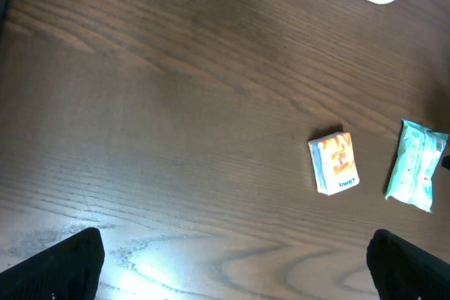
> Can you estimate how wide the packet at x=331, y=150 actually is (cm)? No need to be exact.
5 cm
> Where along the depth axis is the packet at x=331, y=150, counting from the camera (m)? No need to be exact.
0.36 m
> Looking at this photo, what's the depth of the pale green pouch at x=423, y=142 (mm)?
435 mm
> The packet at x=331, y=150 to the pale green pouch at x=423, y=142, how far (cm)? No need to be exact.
19 cm
